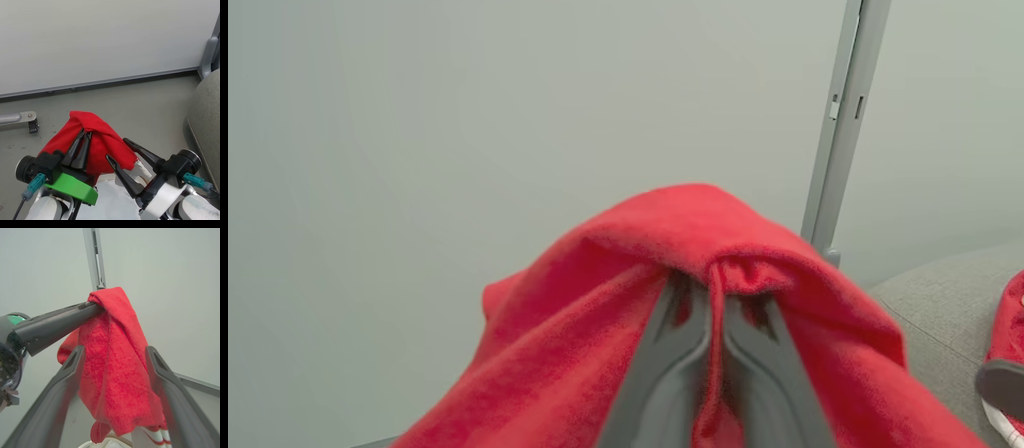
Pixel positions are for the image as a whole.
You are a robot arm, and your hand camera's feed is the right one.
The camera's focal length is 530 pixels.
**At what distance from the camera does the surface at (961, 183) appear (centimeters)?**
Looks like 96.3 centimeters.

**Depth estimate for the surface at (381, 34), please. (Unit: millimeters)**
The surface at (381, 34) sits about 500 millimeters away.

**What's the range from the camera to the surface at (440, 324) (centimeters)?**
Close to 63.8 centimeters.

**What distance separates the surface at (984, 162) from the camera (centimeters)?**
Estimated at 96.8 centimeters.

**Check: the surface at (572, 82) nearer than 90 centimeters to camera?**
yes

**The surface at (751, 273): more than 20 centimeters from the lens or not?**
no

